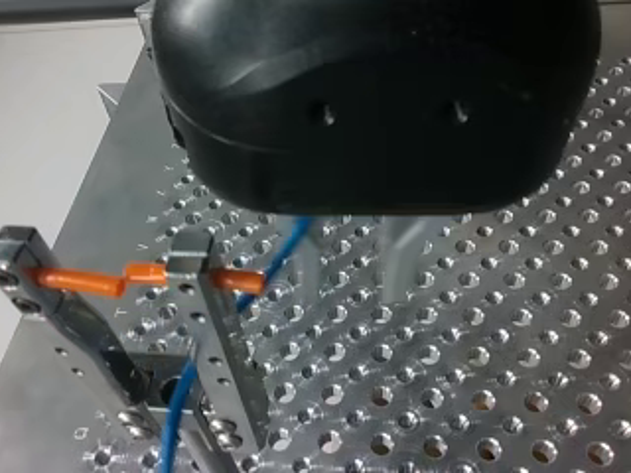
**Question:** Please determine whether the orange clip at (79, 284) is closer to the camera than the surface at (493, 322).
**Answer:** Yep

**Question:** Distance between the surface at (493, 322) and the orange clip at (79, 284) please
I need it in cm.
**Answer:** About 21.3 centimetres

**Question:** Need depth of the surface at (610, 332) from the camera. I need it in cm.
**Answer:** About 25.5 centimetres

